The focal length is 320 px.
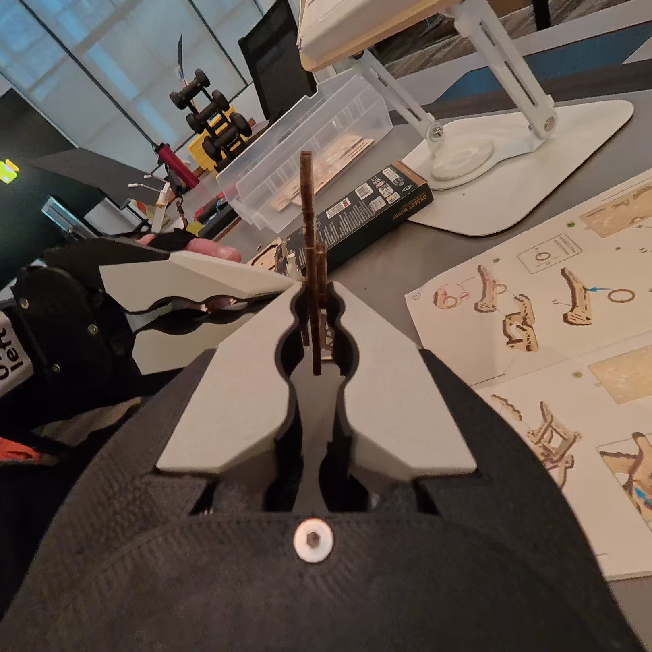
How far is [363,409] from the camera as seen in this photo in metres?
0.08

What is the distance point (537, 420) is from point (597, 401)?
0.03m

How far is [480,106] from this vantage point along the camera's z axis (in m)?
0.41

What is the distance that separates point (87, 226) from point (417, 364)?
200.4cm

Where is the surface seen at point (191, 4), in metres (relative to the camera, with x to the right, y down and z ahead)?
(-1.675, -3.970, 3.841)

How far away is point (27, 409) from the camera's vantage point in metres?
0.20

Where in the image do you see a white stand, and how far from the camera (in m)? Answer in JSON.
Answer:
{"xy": [517, 147], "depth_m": 0.303}

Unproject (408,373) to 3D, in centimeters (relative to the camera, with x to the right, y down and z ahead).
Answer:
(2.2, 1.3, 8.7)

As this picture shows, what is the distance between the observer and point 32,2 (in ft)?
10.84

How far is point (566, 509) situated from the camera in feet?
0.20

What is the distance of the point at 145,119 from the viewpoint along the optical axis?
4.14m

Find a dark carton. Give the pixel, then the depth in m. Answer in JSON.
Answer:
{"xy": [371, 214], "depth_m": 0.337}

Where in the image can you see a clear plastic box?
(280,153)

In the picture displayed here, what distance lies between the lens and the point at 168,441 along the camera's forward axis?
0.07 m

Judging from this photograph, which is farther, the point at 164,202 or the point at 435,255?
the point at 164,202

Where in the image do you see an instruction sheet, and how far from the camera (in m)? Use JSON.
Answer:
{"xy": [580, 327], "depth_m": 0.177}

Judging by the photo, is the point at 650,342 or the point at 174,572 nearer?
the point at 174,572

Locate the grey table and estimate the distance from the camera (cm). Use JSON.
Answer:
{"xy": [412, 264], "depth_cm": 29.6}

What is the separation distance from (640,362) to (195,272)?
21.4cm

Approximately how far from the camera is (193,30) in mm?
3962

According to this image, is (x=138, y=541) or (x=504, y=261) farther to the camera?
(x=504, y=261)

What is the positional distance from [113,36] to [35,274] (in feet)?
17.85
